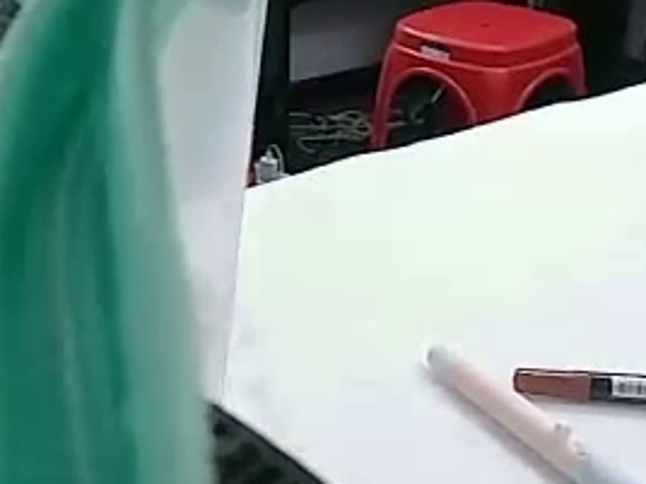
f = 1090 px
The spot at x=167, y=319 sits 103 mm from the camera.
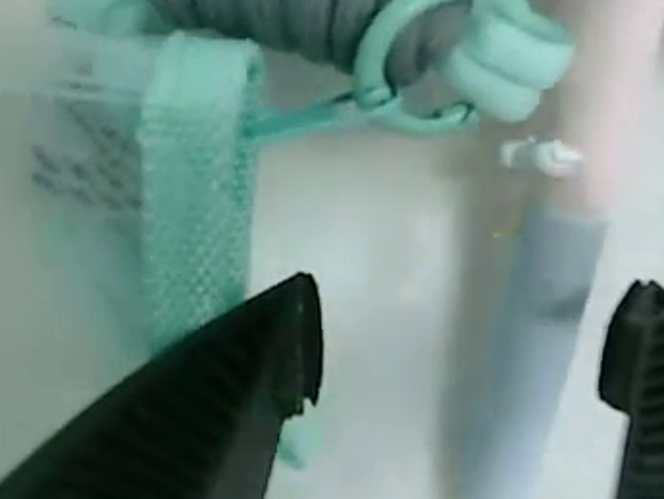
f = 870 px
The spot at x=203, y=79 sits 115 mm from the camera.
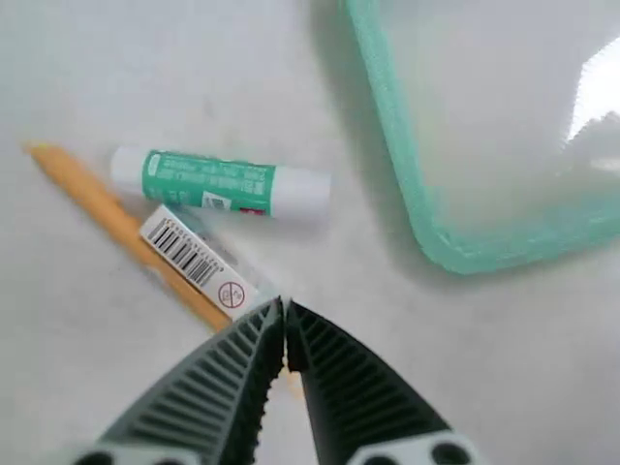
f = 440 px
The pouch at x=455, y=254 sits 163 mm from the camera.
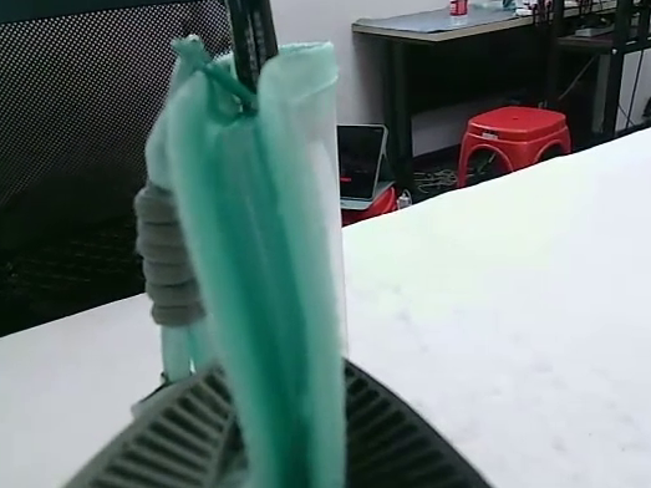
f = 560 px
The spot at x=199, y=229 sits 93 mm from the camera.
